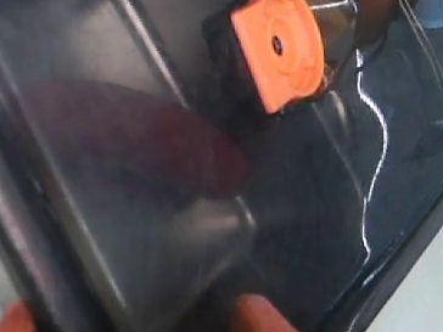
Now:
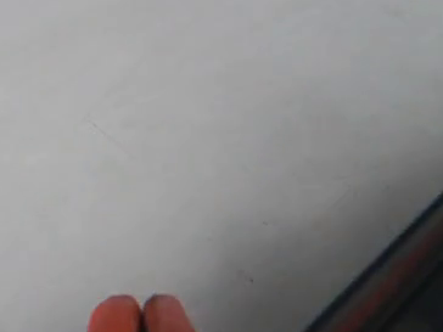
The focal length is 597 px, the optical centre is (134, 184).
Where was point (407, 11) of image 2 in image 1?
out of view
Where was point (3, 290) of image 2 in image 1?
out of view
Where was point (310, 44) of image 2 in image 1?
out of view
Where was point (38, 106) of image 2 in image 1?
out of view
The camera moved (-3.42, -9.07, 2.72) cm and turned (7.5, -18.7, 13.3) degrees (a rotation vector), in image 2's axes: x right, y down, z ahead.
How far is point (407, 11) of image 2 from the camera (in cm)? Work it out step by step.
Match in image 1: out of view, so can't triangulate
Estimated depth: about 27.9 cm
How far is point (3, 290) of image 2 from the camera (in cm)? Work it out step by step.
Match in image 1: out of view, so can't triangulate
Estimated depth: about 18.4 cm
